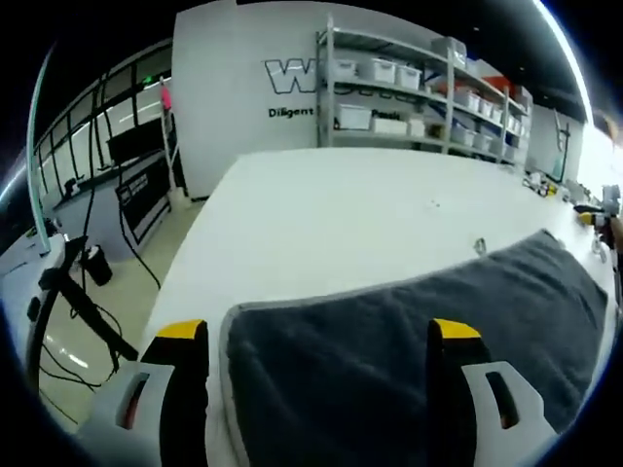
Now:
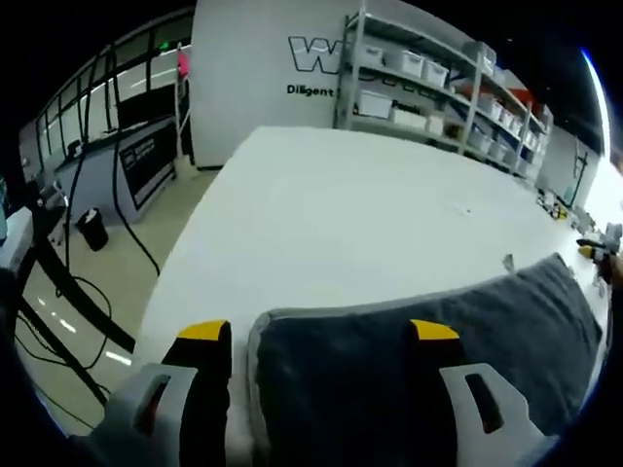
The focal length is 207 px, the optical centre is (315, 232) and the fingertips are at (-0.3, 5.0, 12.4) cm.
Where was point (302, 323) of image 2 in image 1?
[270, 313]
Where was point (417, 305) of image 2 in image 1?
[373, 293]
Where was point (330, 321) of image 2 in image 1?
[292, 310]
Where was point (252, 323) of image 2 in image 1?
[223, 316]
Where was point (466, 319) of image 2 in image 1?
[422, 304]
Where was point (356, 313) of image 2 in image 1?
[318, 302]
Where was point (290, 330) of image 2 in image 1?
[259, 320]
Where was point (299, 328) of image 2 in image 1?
[268, 317]
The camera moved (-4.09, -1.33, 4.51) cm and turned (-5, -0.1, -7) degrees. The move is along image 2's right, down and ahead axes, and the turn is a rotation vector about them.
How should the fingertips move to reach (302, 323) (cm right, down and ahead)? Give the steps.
Match in image 1: (270, 313)
Lens distortion: too large to triangulate
Estimated depth ≈ 13.9 cm
Right of the camera ≈ -0.9 cm
Down from the camera ≈ 6.6 cm
From the fingertips = (right, down, depth) - fingertips = (-0.9, 6.6, 13.9) - (-0.3, 5.0, 12.4) = (-0.6, 1.6, 1.5) cm
Is that point where the fingertips would close? maybe
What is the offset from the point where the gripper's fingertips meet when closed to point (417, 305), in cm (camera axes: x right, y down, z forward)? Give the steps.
Match in image 1: (373, 293)
Lens distortion: too large to triangulate
Estimated depth ≈ 15.7 cm
Right of the camera ≈ 8.9 cm
Down from the camera ≈ 6.4 cm
From the fingertips = (right, down, depth) - fingertips = (8.9, 6.4, 15.7) - (-0.3, 5.0, 12.4) = (9.2, 1.4, 3.3) cm
Is that point where the fingertips would close? no
